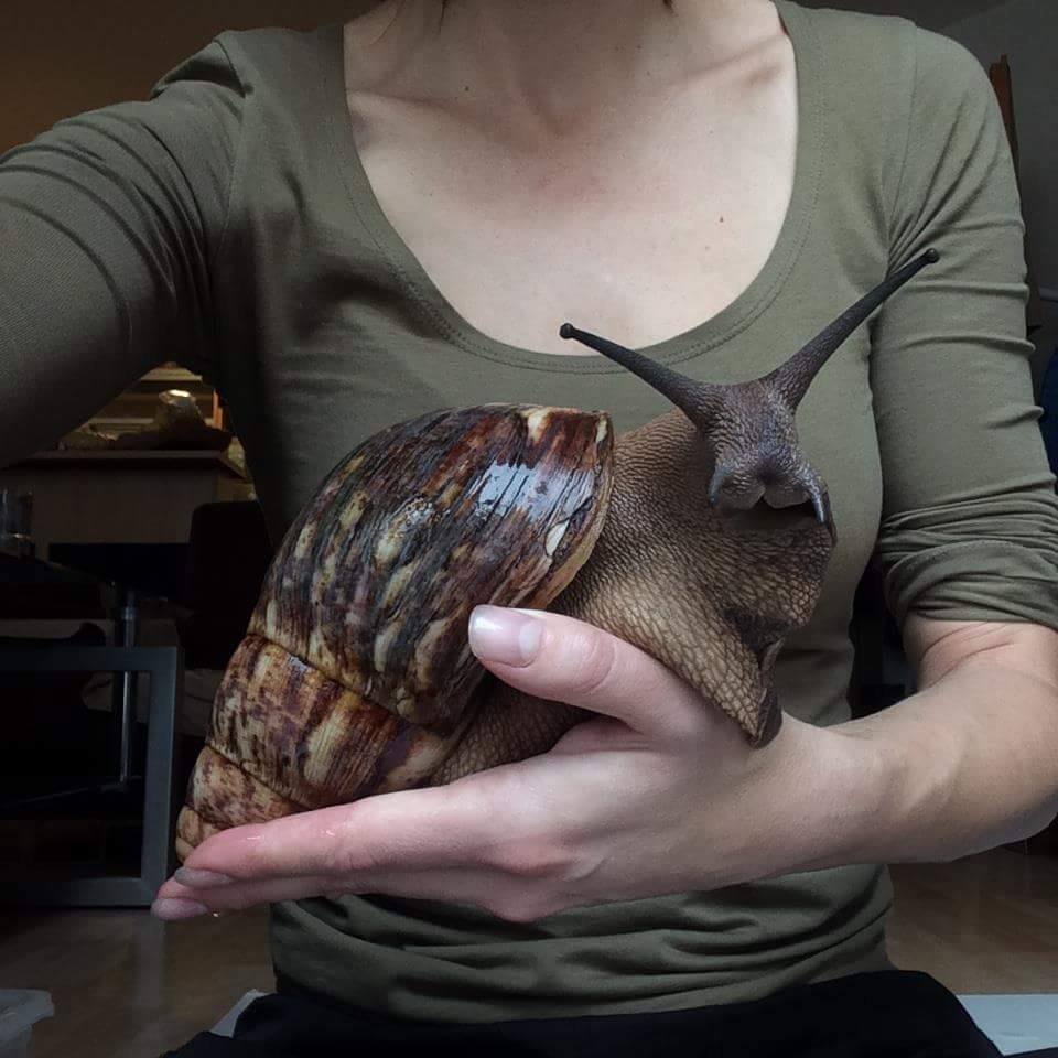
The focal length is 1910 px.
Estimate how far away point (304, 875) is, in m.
0.442
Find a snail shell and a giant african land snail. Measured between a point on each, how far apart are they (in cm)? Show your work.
Snail shell: pixel (395, 606), depth ≈ 45.7 cm
Giant african land snail: pixel (519, 537), depth ≈ 45.3 cm
Gap in the image plane ≈ 3.4 cm
Depth gap = 45.7 - 45.3 = 0.4 cm
Distance = √(gap in the image plane² + depth gap²) = √(3.4² + 0.4²) = 3.4 cm
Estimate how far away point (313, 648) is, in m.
0.466
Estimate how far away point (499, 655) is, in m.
0.414
